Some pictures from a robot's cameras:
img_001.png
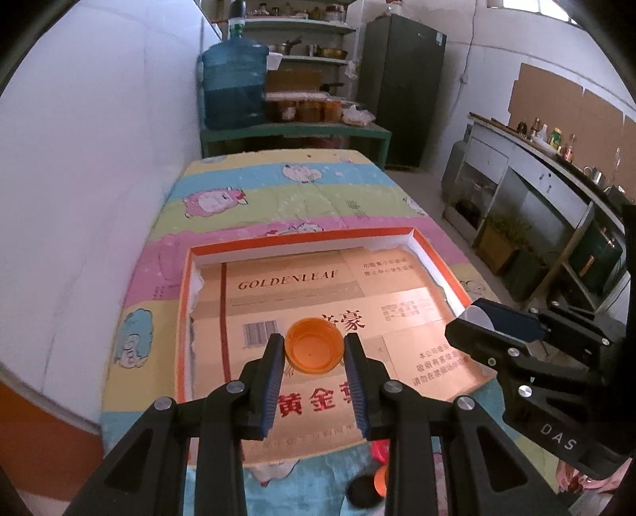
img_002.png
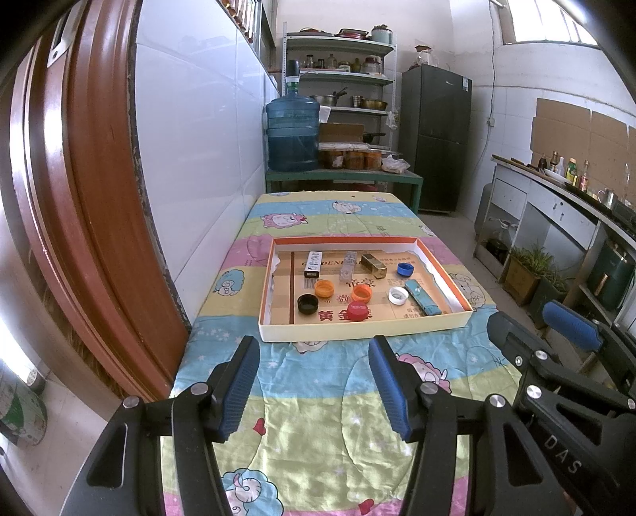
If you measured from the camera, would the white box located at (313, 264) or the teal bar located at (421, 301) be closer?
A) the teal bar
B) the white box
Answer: A
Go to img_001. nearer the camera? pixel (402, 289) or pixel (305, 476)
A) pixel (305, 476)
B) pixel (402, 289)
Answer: A
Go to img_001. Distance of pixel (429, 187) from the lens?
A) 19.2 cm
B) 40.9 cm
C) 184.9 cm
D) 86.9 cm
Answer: C
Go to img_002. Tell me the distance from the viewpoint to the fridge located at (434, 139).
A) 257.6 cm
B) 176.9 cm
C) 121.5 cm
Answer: B
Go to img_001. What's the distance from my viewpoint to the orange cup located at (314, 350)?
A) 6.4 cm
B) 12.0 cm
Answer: B
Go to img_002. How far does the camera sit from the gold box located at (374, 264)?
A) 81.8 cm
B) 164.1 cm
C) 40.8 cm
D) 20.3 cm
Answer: C
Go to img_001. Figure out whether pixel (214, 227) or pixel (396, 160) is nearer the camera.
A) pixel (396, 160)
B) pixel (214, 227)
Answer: B
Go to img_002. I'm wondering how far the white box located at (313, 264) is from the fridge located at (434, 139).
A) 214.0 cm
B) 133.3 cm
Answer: A
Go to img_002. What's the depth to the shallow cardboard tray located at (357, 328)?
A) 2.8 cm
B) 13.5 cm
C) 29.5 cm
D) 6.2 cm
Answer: C
